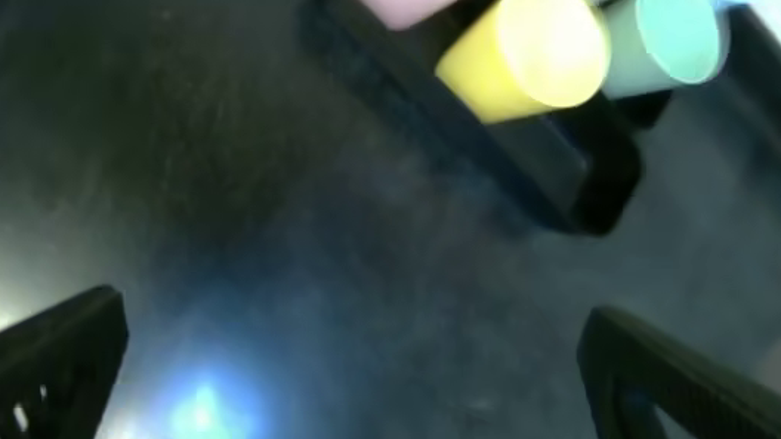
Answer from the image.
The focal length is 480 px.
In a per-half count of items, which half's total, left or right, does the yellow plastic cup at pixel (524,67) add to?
right
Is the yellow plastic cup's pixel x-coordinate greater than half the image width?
yes
